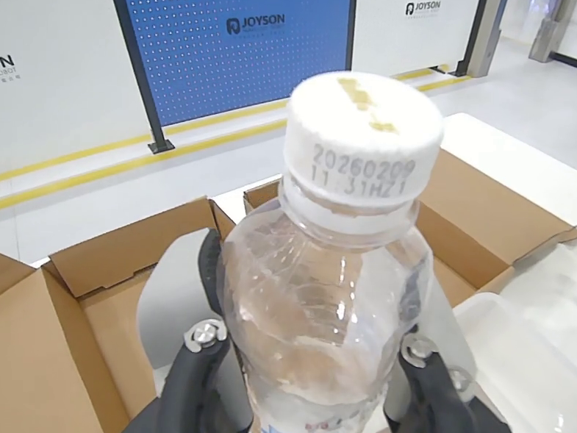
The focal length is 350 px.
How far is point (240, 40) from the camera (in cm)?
214.6
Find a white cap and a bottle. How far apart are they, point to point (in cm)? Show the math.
White cap: pixel (363, 137), depth ≈ 6.7 cm
Bottle: pixel (327, 269), depth ≈ 9.0 cm
Offset across the image ≈ 2.6 cm
Depth offset = 9.0 − 6.7 = 2.3 cm
Total distance = √(offset across the image² + depth offset²) = √(2.6² + 2.3²) = 3.5 cm
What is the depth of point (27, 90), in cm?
167.1
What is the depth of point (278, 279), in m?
0.09
